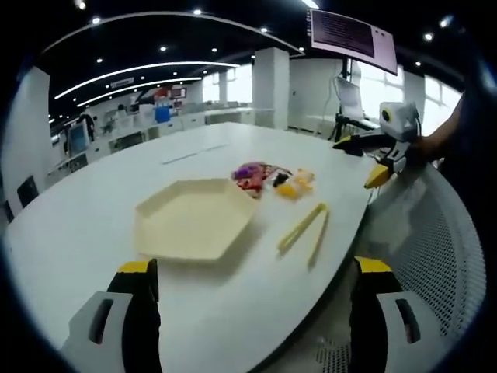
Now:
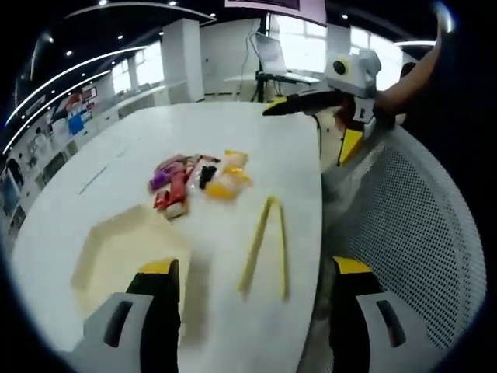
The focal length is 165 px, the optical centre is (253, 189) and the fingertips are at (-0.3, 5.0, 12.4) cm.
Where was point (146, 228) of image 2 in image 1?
[223, 196]
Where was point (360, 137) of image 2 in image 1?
[385, 170]
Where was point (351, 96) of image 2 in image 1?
[395, 140]
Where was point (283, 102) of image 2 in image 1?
[348, 141]
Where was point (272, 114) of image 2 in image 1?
[338, 148]
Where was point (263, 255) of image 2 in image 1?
[303, 237]
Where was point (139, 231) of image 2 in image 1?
[216, 197]
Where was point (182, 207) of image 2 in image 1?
[256, 193]
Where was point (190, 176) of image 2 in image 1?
[267, 177]
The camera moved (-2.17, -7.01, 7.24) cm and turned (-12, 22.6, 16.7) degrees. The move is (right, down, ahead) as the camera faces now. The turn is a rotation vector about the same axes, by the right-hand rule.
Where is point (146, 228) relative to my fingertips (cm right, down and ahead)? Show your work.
In image 1: (223, 196)
Lens distortion: too large to triangulate
Estimated depth ≈ 20.1 cm
Right of the camera ≈ -15.9 cm
Down from the camera ≈ 5.8 cm
Offset = (right, down, depth) − fingertips = (-15.9, 5.8, 20.1) − (-0.3, 5.0, 12.4) = (-15.6, 0.8, 7.7) cm
If I closed now, would that point be between the fingertips? no
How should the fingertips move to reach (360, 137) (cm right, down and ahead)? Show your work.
In image 1: (385, 170)
Lens distortion: too large to triangulate
Estimated depth ≈ 17.5 cm
Right of the camera ≈ 14.0 cm
Down from the camera ≈ -6.9 cm
Offset = (right, down, depth) − fingertips = (14.0, -6.9, 17.5) − (-0.3, 5.0, 12.4) = (14.3, -11.9, 5.1) cm
If I closed now, would that point be between the fingertips? no
